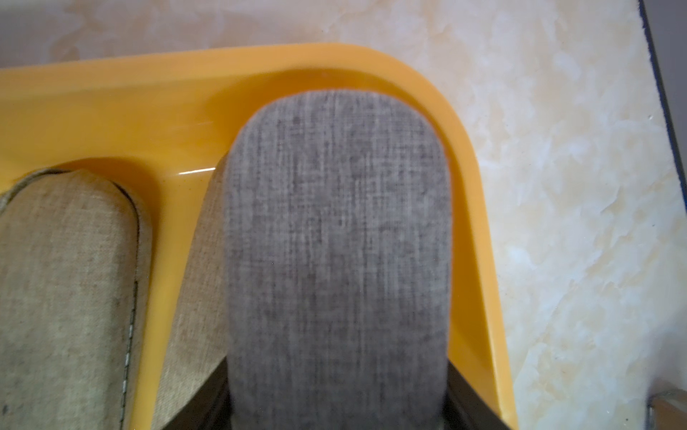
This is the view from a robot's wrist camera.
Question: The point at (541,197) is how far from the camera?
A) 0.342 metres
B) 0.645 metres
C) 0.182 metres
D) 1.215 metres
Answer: C

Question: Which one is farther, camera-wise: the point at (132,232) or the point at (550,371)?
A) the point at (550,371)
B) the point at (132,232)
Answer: A

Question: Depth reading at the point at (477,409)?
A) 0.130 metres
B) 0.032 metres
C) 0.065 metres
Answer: C

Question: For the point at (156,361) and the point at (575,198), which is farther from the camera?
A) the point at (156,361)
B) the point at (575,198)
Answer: B

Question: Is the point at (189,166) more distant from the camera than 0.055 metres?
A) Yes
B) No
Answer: A

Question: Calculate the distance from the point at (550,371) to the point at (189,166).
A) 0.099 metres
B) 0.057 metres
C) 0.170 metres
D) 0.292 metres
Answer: D

